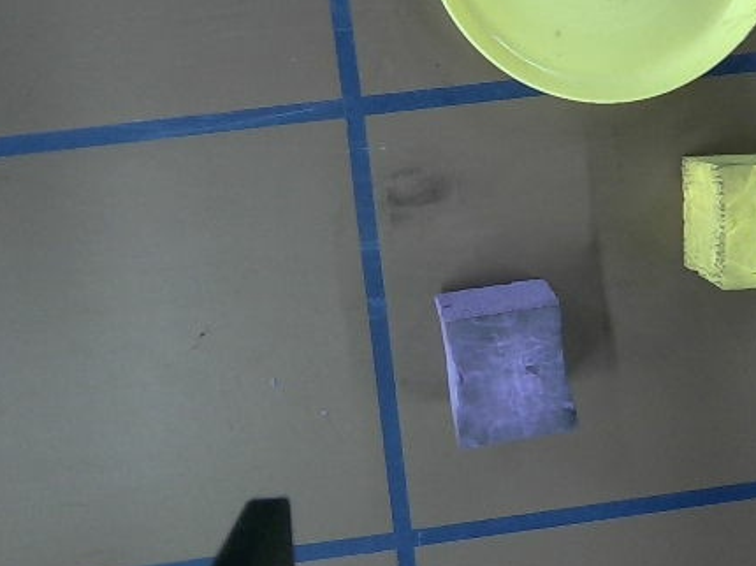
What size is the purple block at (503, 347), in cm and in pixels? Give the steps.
True size ≈ 7.5 cm
Opposite edges: (494, 287), (518, 438)
Apparent size = √((518 − 494)² + (438 − 287)²) = 153 px
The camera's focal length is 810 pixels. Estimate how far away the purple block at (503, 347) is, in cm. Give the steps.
Depth = focal length × true size / apparent size = 810 × 7.5 / 153 = 39.7 cm
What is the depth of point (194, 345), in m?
0.429
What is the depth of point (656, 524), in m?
0.459
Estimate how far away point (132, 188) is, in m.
0.417
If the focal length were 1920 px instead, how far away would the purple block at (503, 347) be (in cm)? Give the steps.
Depth = focal length × true size / apparent size = 1920 × 7.5 / 153 = 94.1 cm
